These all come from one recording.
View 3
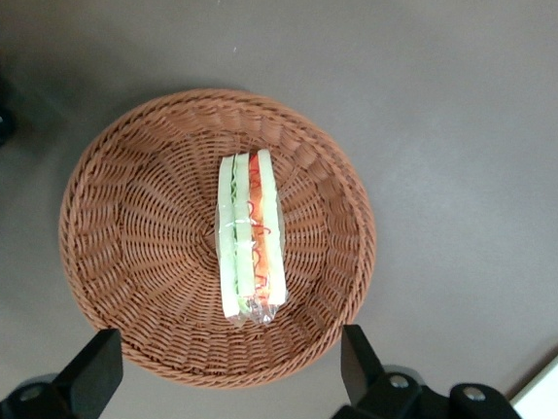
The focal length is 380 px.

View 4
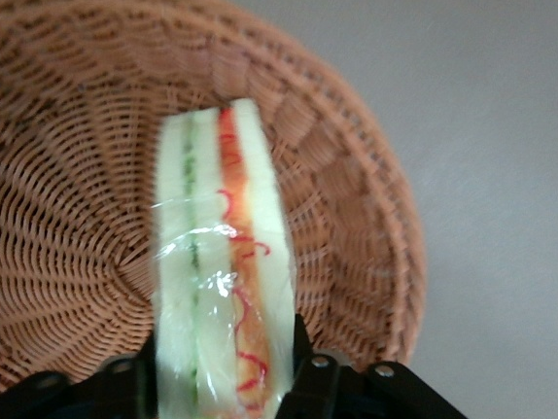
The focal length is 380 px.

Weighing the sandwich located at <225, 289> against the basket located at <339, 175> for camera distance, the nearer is the sandwich.
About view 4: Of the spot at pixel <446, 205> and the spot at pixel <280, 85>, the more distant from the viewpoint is the spot at pixel <446, 205>.
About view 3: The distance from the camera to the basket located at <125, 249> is thirty-eight centimetres.
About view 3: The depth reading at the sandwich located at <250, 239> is thirty-three centimetres.
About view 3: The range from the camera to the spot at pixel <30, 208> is thirty-eight centimetres.
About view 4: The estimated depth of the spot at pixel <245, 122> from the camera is seventeen centimetres.
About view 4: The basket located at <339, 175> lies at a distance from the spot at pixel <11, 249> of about nineteen centimetres.
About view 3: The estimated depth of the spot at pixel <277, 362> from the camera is thirty-eight centimetres.
